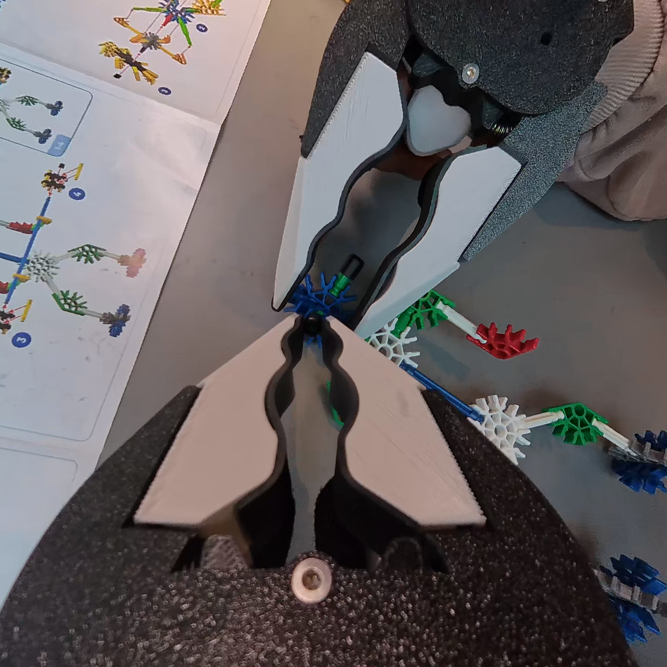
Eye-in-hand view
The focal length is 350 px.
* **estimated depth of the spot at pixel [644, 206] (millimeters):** 297
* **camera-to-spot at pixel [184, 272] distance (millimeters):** 178
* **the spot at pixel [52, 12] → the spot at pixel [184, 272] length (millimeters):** 172
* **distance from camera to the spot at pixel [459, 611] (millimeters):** 47
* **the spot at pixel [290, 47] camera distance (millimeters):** 256
